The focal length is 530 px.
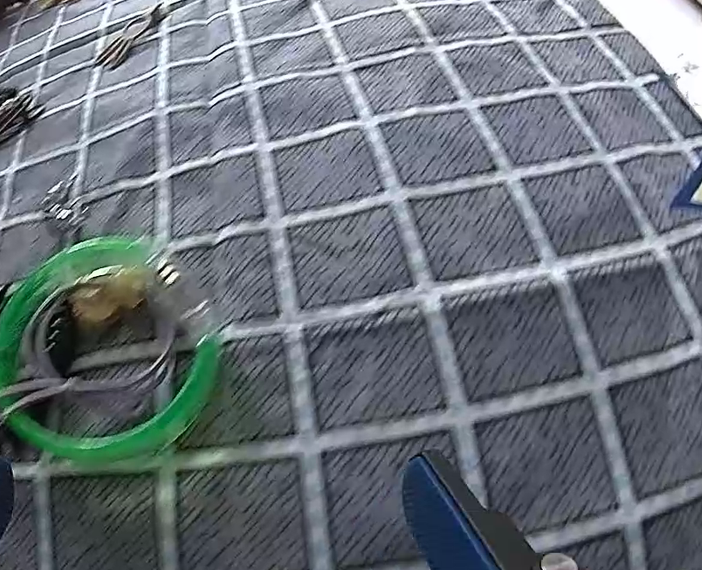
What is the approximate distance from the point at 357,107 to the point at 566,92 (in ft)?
0.302

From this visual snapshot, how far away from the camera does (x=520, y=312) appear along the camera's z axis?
15.7cm

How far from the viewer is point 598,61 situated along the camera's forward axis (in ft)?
0.705

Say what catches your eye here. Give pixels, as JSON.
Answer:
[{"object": "green bangle", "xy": [103, 360]}]

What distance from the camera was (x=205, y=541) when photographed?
0.131m

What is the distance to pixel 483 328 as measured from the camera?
15.6 cm

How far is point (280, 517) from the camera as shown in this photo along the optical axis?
133mm

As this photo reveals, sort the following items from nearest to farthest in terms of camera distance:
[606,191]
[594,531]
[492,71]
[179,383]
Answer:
1. [594,531]
2. [179,383]
3. [606,191]
4. [492,71]

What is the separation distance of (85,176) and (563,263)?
0.645ft

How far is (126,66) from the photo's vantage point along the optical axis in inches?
10.04

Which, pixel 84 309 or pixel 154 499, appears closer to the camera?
pixel 154 499

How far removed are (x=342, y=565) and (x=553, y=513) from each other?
0.192ft

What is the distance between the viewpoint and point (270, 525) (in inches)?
5.21

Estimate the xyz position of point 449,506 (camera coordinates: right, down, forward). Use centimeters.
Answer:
(2.0, 4.1, 9.3)

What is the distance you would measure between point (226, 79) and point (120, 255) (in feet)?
0.365

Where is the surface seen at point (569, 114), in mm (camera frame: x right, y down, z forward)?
(93, -68, 197)

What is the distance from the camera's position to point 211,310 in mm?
169

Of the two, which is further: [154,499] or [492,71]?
[492,71]
